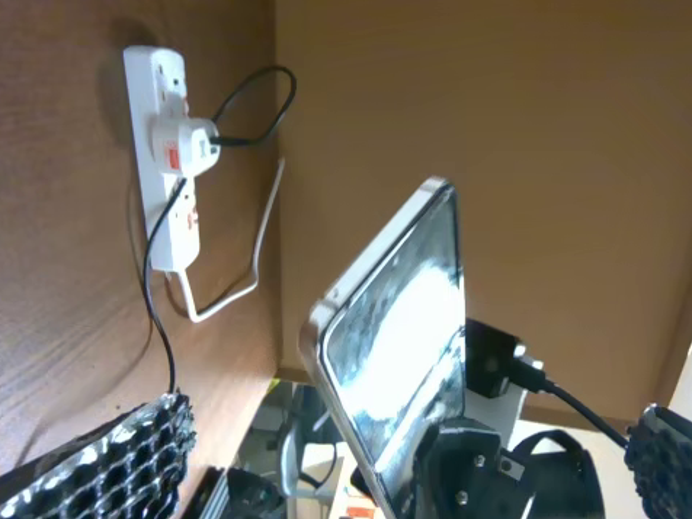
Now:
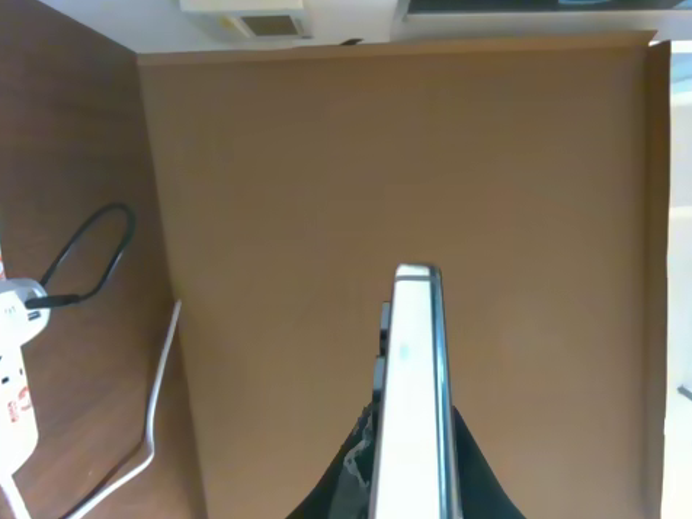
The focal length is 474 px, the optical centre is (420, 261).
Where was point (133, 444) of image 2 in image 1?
[244, 270]
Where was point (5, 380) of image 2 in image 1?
[186, 197]
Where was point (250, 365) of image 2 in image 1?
[336, 226]
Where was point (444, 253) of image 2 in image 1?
[525, 155]
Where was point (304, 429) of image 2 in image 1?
hidden
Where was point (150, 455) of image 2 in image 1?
[255, 282]
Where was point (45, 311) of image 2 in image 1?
[218, 149]
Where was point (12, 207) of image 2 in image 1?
[187, 55]
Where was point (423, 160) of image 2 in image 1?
[525, 61]
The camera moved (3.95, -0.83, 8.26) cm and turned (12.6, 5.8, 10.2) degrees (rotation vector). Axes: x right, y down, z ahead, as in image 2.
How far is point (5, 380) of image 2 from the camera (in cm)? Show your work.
In image 1: (186, 197)
Lens distortion: too large to triangulate
Depth ≈ 35.5 cm
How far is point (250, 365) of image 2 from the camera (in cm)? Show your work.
In image 1: (336, 226)
Lens distortion: small
Corrected for the turn = (336, 226) rotated by (-12.6, -5.8, -10.2) degrees = (289, 351)
Disparity in x = 289 - 250 = 39 px
Pixels from centre = 289 - 420 = -131 px
Depth = (focal length × move right - pixels from centre × move ahead) / disparity = (474 × 3.95 - (-131) × 8.26) / 39 = (1872.3 - (-1082.06)) / 39 = 2954.36 / 39 = 75.8 cm
